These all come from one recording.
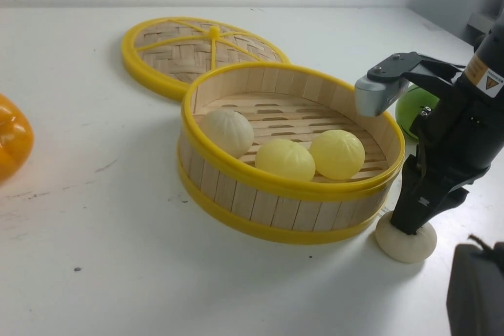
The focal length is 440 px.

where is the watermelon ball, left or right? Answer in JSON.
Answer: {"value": "right"}
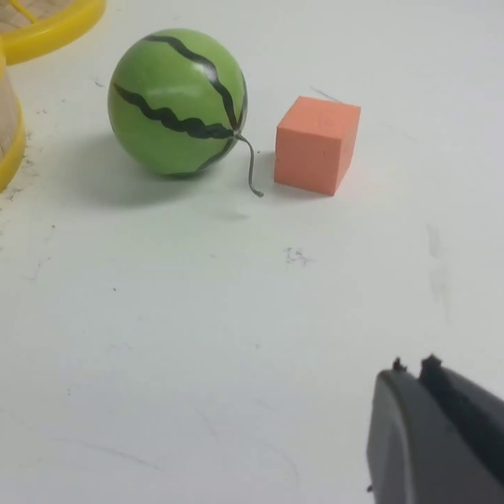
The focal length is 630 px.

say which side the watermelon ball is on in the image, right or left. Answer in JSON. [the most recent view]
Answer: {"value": "left"}
